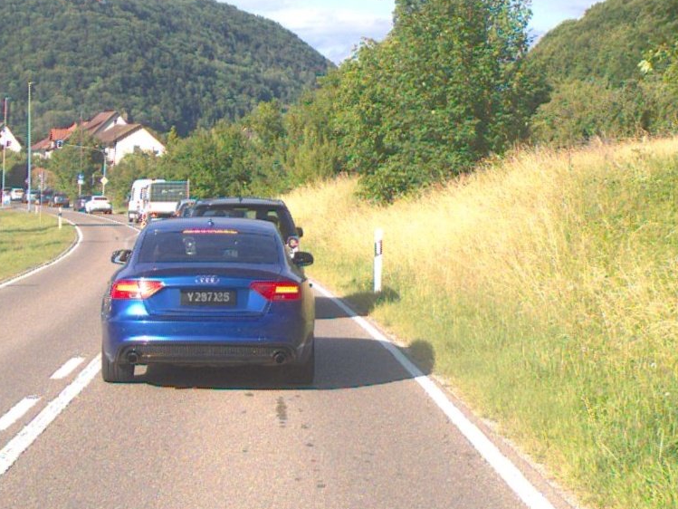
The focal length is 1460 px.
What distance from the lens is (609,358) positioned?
39.9ft

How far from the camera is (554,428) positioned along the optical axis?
377 inches

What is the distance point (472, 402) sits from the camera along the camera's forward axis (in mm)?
11833

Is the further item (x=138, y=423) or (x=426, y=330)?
(x=426, y=330)

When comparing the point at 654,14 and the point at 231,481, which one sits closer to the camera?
the point at 231,481

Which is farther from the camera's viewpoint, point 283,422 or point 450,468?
point 283,422

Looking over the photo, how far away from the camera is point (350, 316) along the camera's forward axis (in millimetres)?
20746

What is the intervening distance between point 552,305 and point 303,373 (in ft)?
18.8

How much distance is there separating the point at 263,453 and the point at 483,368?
4420 mm

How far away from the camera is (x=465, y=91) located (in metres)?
44.6

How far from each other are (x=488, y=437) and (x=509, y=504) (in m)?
2.29

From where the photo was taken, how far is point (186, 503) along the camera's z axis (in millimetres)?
7511

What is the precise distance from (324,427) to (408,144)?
36.8 m

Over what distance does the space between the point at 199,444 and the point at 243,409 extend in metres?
1.76

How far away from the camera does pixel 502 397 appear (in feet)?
37.4

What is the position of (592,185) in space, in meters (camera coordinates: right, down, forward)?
(5.40, -1.42, 31.13)

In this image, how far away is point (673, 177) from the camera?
26.1 m

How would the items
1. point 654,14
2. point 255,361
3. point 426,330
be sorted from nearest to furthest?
1. point 255,361
2. point 426,330
3. point 654,14

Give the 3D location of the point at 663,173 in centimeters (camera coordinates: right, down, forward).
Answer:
(595, -142, 2682)

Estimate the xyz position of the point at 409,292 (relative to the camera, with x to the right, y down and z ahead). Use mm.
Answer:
(1100, 560, 22784)

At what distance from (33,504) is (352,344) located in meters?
9.20

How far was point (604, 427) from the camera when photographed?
880 cm

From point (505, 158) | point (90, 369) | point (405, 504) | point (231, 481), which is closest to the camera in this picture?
point (405, 504)
